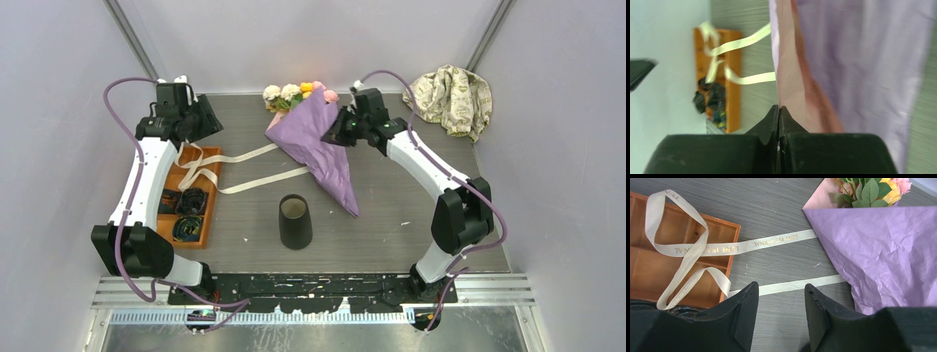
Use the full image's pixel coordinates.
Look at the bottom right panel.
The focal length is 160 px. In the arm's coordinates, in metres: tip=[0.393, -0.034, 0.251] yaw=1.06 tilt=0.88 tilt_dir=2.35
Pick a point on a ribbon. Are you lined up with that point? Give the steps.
Ribbon: pixel (775, 241)
Going straight down, the gripper lands at: (749, 270)
Offset right in the image ≈ 0.060 m
Offset up in the image ≈ 0.068 m
Image right, in the arm's axes = (cos(yaw), sin(yaw)) = (cos(1.06), sin(1.06)) = (0.489, 0.872)
Image up, in the arm's axes = (-sin(yaw), cos(yaw)) = (-0.872, 0.489)
Move = offset right × image right + offset up × image up = 0.060 × (0.489, 0.872) + 0.068 × (-0.872, 0.489) = (-0.030, 0.086) m
New position = tip + move = (0.393, -0.034) + (-0.030, 0.086) = (0.363, 0.052) m
Length of the move = √((-0.030)² + 0.086²) = 0.091 m
Lined up (within 0.02 m)? 0.091 ≥ 0.02, so no
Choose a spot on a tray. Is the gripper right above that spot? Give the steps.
Tray: pixel (644, 265)
Going straight down, the gripper lands at: (749, 270)
Offset right in the image ≈ -0.202 m
Offset up in the image ≈ 0.013 m
Image right, in the arm's axes = (cos(yaw), sin(yaw)) = (cos(1.06), sin(1.06)) = (0.489, 0.872)
Image up, in the arm's axes = (-sin(yaw), cos(yaw)) = (-0.872, 0.489)
Move = offset right × image right + offset up × image up = -0.202 × (0.489, 0.872) + 0.013 × (-0.872, 0.489) = (-0.110, -0.170) m
New position = tip + move = (0.393, -0.034) + (-0.110, -0.170) = (0.283, -0.204) m
Length of the move = √((-0.110)² + (-0.170)²) = 0.202 m
Lined up (within 0.02 m)? 0.202 ≥ 0.02, so no
